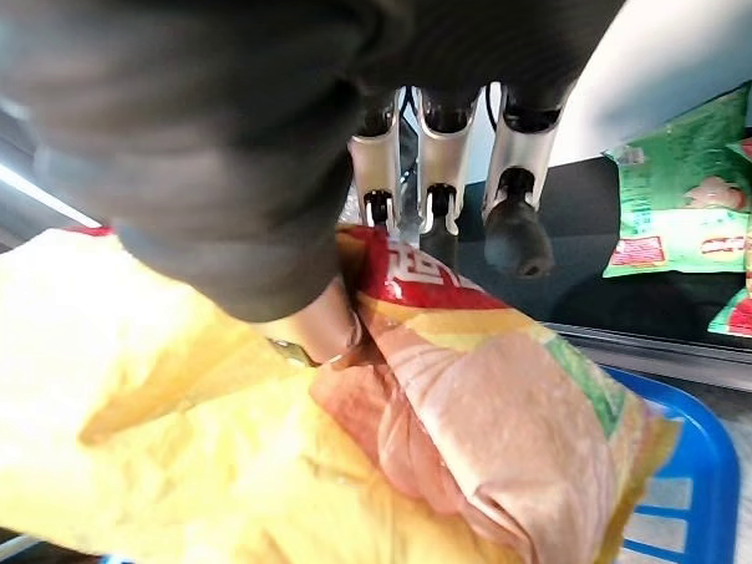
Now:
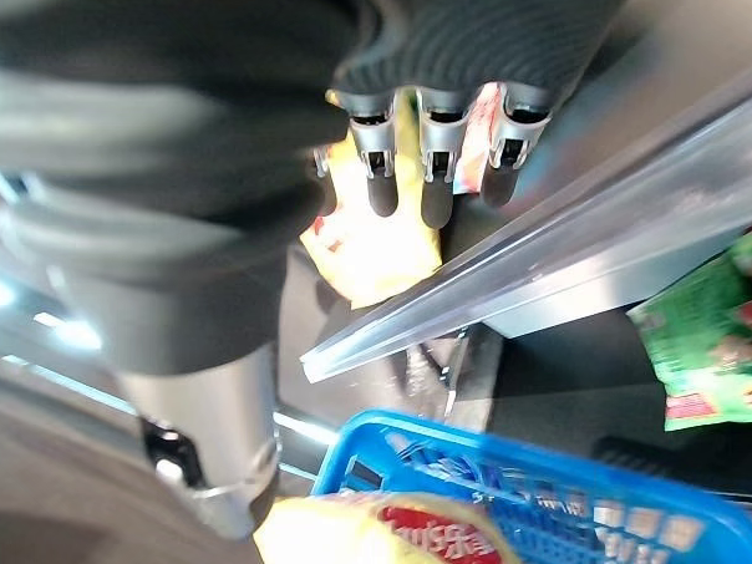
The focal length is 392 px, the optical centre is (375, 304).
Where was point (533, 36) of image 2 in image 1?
on the gripper
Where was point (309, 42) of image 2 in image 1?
on the gripper
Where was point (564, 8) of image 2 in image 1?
on the gripper
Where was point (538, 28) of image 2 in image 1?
on the gripper
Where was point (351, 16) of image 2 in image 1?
on the gripper
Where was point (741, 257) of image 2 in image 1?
out of view
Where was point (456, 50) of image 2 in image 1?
on the gripper
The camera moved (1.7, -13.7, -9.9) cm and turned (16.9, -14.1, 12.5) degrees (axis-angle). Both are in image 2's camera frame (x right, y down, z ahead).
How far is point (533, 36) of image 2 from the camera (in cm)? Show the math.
Match in image 1: it moves with the camera, so can't triangulate
Depth ≈ 6.4 cm
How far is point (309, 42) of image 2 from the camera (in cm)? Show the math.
Match in image 1: it moves with the camera, so can't triangulate
Depth ≈ 4.8 cm
